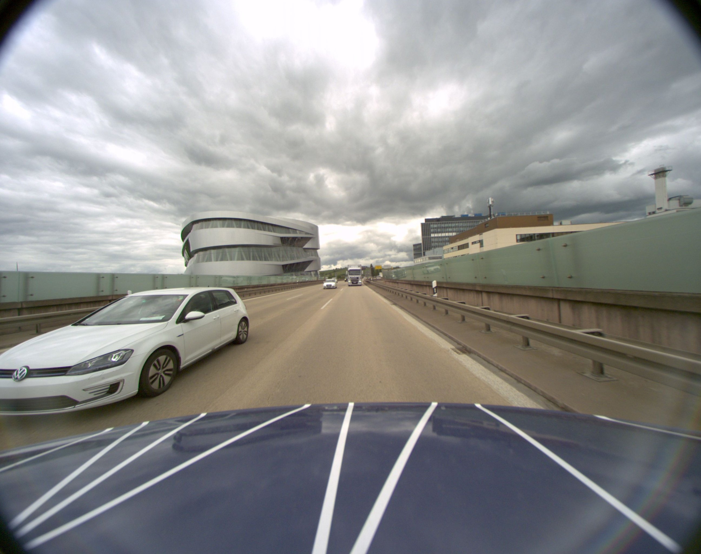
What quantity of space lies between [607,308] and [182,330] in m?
6.75

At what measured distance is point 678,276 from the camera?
10.3ft

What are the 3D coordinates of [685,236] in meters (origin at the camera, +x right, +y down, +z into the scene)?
(4.04, -0.53, 2.98)

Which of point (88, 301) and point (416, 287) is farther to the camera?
point (416, 287)

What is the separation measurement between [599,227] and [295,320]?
301 ft

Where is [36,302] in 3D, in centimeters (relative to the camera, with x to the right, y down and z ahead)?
(-1102, 78, 859)

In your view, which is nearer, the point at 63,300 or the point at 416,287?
the point at 63,300

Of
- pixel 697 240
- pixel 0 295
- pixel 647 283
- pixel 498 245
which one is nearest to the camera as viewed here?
pixel 697 240

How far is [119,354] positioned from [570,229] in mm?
90545

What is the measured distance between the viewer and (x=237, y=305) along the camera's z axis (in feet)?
20.2

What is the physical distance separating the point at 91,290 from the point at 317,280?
6072 cm

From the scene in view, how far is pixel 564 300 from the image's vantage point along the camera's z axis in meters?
4.65

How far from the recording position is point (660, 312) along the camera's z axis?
10.4 feet

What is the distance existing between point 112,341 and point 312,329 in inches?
201

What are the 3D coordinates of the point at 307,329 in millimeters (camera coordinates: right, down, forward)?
(-1462, 1636, 8164)

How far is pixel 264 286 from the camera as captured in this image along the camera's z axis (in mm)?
30053

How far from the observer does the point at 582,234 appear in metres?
69.9

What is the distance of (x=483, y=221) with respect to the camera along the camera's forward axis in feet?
248

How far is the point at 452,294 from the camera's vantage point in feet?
34.0

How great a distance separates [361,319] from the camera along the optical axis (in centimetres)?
984

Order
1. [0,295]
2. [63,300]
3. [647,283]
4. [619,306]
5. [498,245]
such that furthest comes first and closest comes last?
[498,245]
[63,300]
[0,295]
[619,306]
[647,283]

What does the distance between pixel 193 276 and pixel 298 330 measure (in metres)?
12.9

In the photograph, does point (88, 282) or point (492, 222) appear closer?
point (88, 282)
